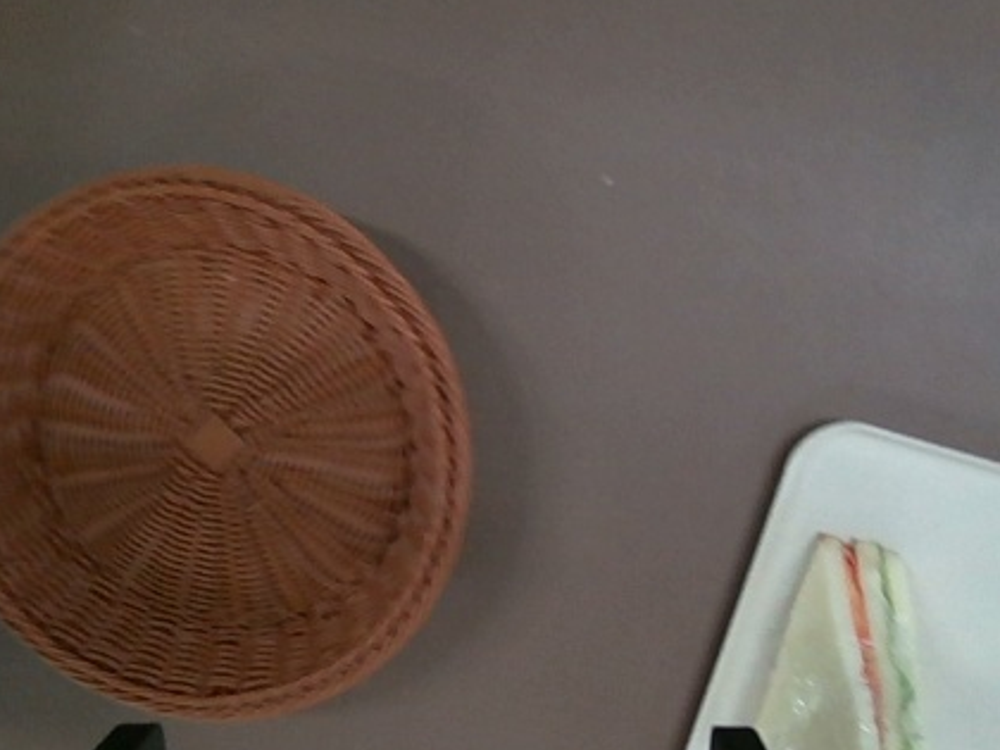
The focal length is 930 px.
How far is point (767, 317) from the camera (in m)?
0.499
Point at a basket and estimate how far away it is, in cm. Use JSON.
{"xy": [198, 429], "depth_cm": 51.5}
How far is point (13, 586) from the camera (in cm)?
50.8
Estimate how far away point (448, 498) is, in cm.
46.8
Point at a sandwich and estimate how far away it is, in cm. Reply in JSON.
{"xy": [836, 725], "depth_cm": 46.3}
